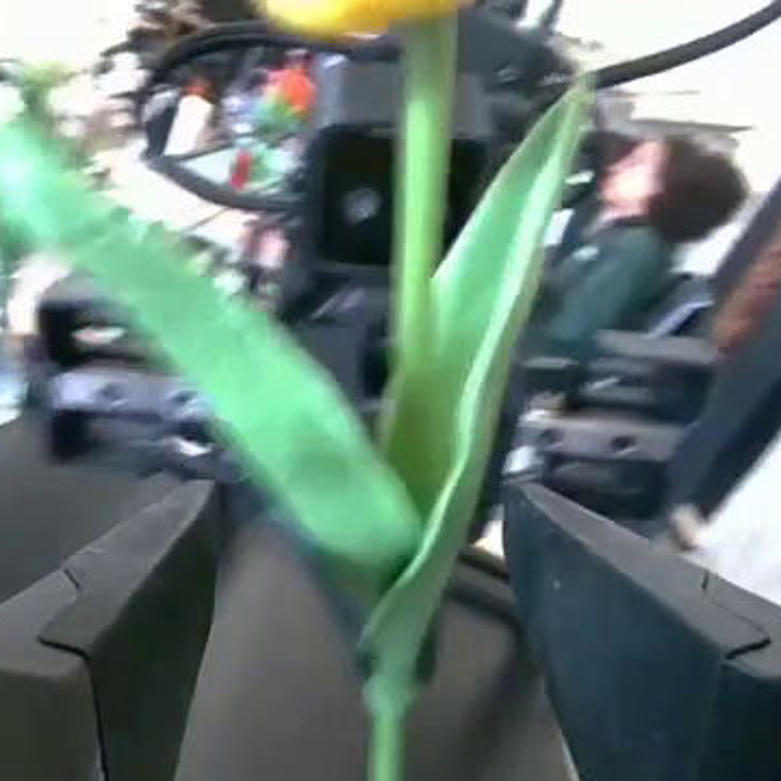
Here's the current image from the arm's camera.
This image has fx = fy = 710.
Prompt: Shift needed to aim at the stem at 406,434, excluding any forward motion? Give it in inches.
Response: That's 0.3 inches right and 0.3 inches up.

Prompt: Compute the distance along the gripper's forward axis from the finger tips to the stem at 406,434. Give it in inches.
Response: Around 0.6 inches to go.

